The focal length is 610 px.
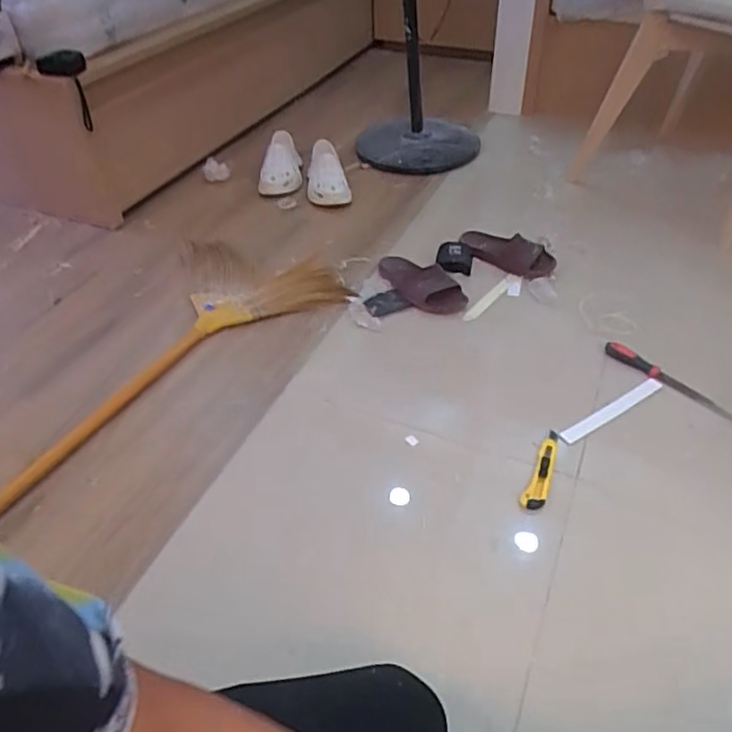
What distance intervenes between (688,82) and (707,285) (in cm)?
64.2

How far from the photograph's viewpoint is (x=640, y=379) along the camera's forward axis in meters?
1.096

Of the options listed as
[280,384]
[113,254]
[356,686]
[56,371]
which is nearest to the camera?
[356,686]

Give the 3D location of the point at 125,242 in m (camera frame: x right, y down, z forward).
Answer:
(-0.580, -0.299, 1.483)

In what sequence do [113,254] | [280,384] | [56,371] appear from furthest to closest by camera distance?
[113,254] → [56,371] → [280,384]

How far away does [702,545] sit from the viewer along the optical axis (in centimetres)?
85.7

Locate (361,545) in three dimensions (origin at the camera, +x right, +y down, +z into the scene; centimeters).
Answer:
(-0.6, 27.6, 94.5)

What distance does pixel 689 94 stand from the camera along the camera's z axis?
1.651 meters

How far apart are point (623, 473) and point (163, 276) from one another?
101.9 cm

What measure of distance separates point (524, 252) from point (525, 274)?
46 mm

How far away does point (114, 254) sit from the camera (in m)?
1.449

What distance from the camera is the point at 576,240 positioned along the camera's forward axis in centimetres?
136.6

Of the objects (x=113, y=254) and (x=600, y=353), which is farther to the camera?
(x=113, y=254)

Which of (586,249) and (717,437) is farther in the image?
(586,249)

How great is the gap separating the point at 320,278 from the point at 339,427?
372 mm

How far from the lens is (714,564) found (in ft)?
2.750

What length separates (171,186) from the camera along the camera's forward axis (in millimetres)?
1561

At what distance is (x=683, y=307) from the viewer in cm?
130.1

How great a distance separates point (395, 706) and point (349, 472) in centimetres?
43.8

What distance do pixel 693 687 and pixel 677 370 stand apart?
2.241ft

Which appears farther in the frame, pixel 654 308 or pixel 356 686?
pixel 654 308

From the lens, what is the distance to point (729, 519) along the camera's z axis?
88.5 centimetres

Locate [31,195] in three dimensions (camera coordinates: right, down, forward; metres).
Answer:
(-0.813, -0.415, 1.494)
